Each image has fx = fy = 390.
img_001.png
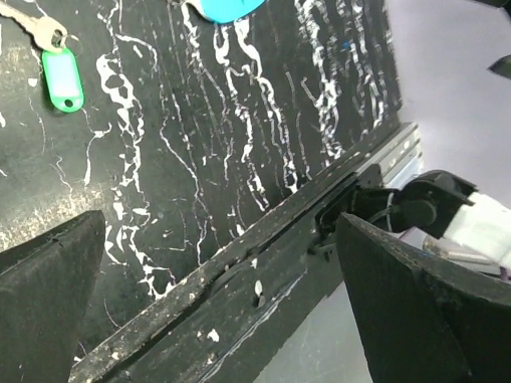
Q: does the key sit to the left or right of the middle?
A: left
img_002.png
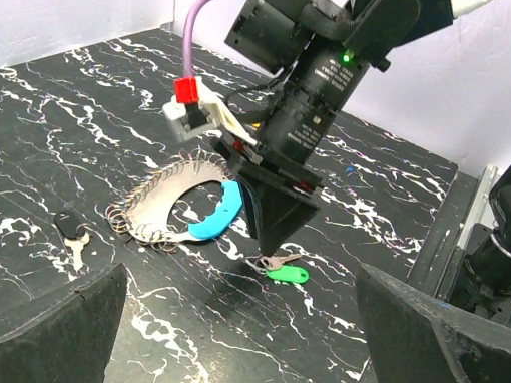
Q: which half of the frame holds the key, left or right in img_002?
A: left
